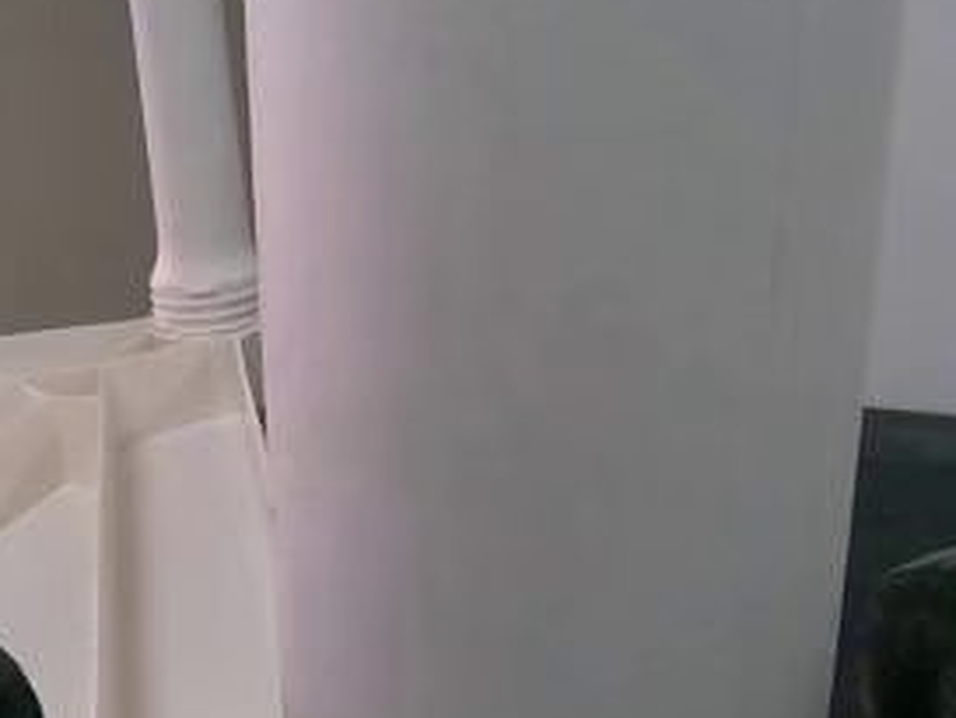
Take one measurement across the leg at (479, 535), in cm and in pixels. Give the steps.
Actual span ≈ 3.5 cm
Edges: (274, 535), (845, 535)
Span in the image = 845 - 274 = 571 px
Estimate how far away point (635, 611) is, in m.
0.081
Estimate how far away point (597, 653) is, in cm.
8.1
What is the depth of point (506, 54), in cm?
7.1
